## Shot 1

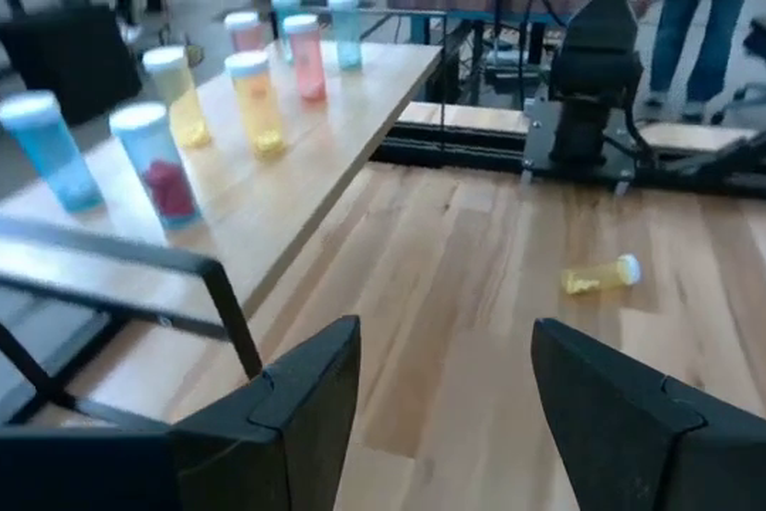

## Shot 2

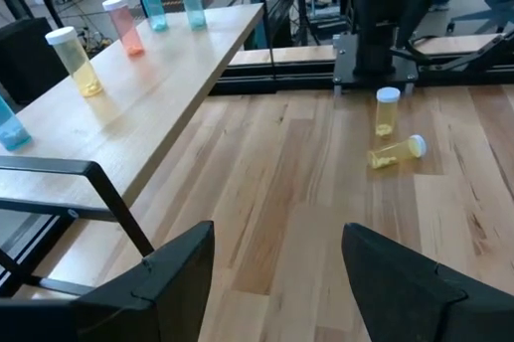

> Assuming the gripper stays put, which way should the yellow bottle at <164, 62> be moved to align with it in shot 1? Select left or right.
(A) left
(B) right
(B) right
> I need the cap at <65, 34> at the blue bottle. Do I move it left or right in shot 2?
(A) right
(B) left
(A) right
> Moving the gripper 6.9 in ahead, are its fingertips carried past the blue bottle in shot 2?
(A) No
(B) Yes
(A) No
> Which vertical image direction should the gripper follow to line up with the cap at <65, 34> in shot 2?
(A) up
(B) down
(A) up
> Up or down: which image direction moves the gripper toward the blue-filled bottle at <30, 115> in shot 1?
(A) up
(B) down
(A) up
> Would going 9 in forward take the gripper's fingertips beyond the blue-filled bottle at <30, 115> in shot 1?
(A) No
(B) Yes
(B) Yes
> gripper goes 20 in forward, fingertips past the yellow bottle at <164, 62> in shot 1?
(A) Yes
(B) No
(A) Yes
